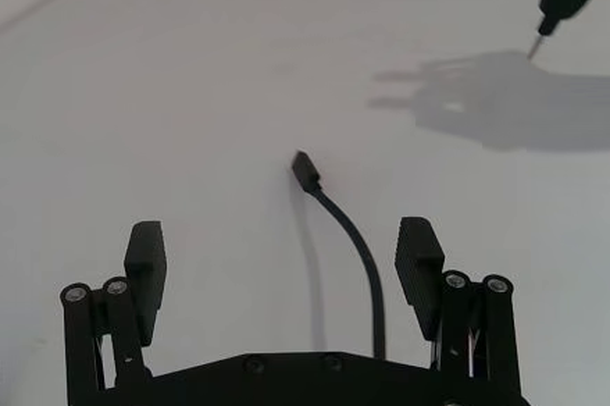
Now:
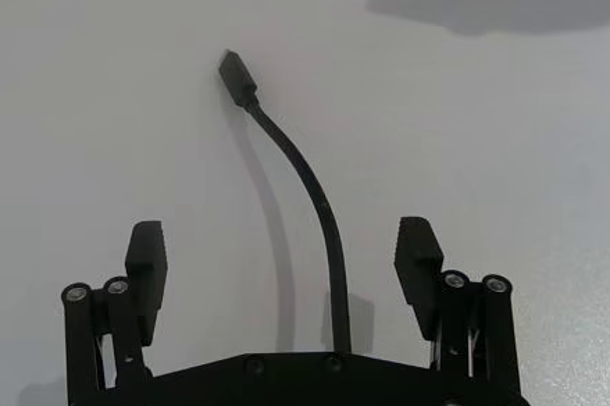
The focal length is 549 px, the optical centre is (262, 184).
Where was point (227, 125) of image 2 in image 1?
[296, 212]
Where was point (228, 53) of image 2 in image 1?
[299, 153]
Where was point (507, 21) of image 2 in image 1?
[531, 141]
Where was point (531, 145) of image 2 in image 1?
[548, 244]
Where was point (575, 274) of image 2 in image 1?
[583, 351]
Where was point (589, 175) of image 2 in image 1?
[597, 272]
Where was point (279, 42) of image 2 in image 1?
[340, 148]
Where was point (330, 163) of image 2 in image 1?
[380, 248]
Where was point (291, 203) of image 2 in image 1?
[347, 278]
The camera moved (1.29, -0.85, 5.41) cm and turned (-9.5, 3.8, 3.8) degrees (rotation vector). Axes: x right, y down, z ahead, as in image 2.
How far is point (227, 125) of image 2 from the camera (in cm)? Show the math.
Same point in image 1: (296, 212)
Lens distortion: small
Corrected for the turn = (296, 212) rotated by (9.5, -3.8, -3.8) degrees = (258, 120)
Disparity in x = 258 - 227 = 31 px
Pixels from centre = 258 - 262 = -4 px
Depth = (focal length × move right - pixels from centre × move ahead) / disparity = (549 × 1.29 - (-4) × 5.41) / 31 = (708.21 - (-21.64)) / 31 = 729.85 / 31 = 23.5 cm
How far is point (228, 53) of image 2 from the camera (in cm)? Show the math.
Same point in image 1: (299, 153)
Lens distortion: small
Corrected for the turn = (299, 153) rotated by (9.5, -3.8, -3.8) degrees = (258, 59)
Disparity in x = 258 - 228 = 30 px
Pixels from centre = 258 - 262 = -4 px
Depth = (focal length × move right - pixels from centre × move ahead) / disparity = (549 × 1.29 - (-4) × 5.41) / 30 = (708.21 - (-21.64)) / 30 = 729.85 / 30 = 24.3 cm
